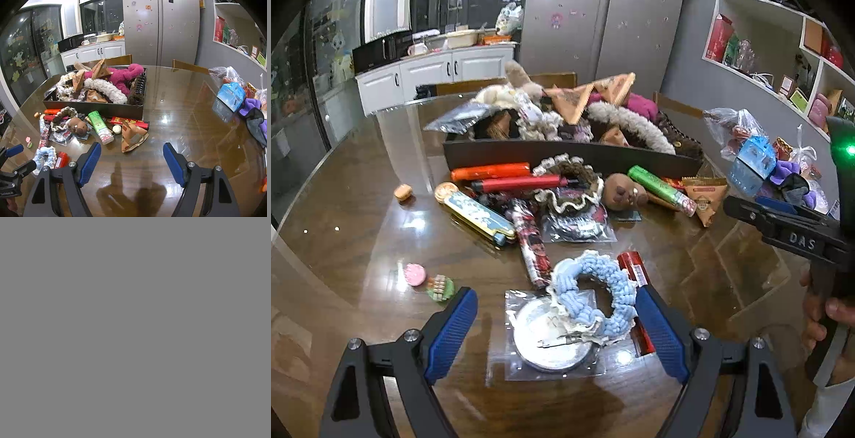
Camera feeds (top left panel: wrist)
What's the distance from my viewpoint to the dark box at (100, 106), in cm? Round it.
The dark box at (100, 106) sits about 21 cm away.
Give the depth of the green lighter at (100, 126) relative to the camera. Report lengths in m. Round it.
0.18 m, roughly.
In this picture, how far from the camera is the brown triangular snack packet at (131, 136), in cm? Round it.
Depth: 15 cm.
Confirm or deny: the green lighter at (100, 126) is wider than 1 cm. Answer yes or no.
yes
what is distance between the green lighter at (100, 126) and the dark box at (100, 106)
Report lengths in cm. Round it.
Looks like 5 cm.
